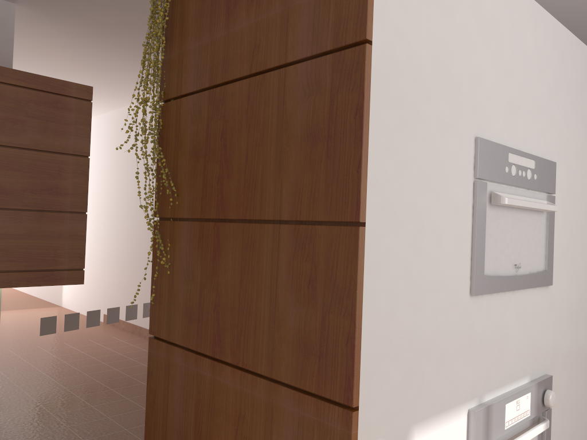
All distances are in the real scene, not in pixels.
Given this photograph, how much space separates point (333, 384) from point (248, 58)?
2.90ft

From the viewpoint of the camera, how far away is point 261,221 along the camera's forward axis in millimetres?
1368

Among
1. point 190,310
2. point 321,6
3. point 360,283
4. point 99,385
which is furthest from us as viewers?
point 99,385

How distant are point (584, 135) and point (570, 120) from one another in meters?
0.18

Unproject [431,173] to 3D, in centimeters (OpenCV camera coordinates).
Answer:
(35, -12, 130)

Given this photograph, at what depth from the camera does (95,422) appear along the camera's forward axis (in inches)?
118

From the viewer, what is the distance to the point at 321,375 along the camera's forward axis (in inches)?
45.8

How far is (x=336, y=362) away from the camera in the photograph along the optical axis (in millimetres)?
1133

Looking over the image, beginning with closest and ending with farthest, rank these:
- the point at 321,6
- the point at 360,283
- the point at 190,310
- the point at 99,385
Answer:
the point at 360,283 < the point at 321,6 < the point at 190,310 < the point at 99,385

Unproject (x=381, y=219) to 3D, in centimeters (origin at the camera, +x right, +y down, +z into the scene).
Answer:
(20, 0, 115)

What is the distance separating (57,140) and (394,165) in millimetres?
2406

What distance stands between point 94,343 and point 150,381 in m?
3.57

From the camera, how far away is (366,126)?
3.64ft

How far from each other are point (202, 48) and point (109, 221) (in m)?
4.81

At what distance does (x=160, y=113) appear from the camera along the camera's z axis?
5.73 feet

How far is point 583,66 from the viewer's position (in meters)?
2.11

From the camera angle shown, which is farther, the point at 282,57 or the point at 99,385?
the point at 99,385

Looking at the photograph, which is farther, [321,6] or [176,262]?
[176,262]

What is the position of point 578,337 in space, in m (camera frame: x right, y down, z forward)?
(1.19, 0.49, 2.11)

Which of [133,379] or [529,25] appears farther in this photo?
[133,379]

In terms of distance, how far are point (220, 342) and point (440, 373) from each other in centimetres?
61

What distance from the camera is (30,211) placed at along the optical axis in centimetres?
287

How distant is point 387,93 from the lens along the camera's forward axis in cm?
116
